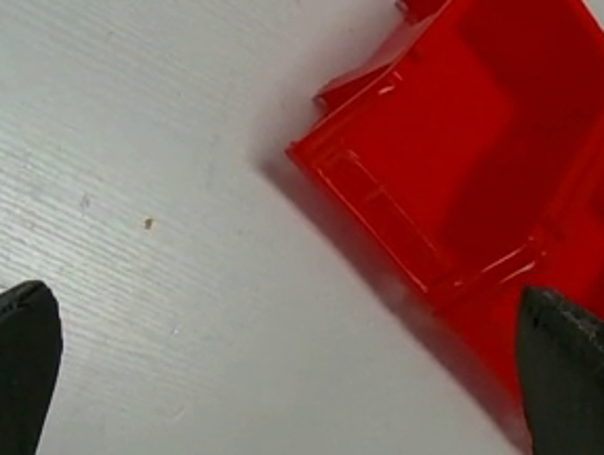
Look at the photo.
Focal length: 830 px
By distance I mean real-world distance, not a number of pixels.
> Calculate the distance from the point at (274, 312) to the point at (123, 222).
around 91 mm
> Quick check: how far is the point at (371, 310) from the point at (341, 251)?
around 37 mm
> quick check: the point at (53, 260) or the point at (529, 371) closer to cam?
the point at (529, 371)
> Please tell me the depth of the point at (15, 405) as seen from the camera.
around 130 mm
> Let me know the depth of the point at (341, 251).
around 448 mm
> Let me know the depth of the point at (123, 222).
around 384 mm
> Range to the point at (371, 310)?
around 454 mm
